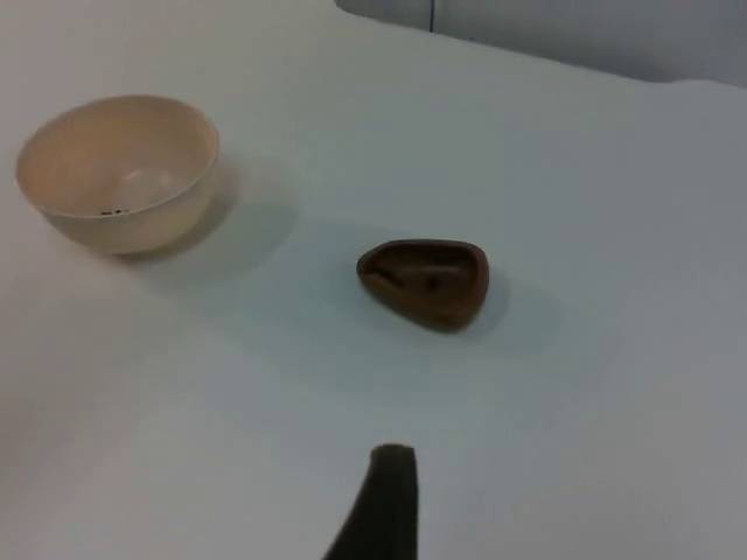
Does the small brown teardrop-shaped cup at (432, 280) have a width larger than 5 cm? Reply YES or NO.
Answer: YES
